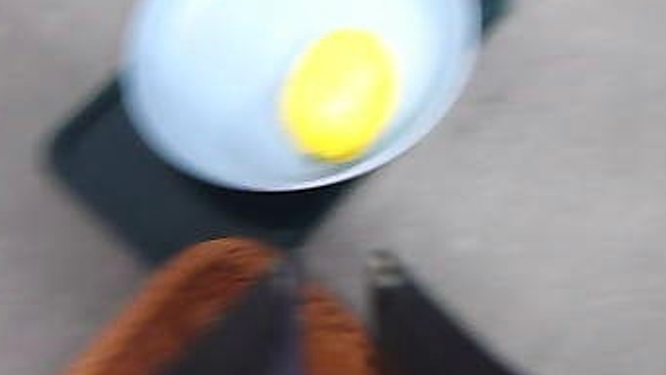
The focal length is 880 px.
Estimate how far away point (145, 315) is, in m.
0.40
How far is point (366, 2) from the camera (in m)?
0.53
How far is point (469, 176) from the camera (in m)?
0.47
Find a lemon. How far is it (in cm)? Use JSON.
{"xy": [340, 92], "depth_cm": 45.6}
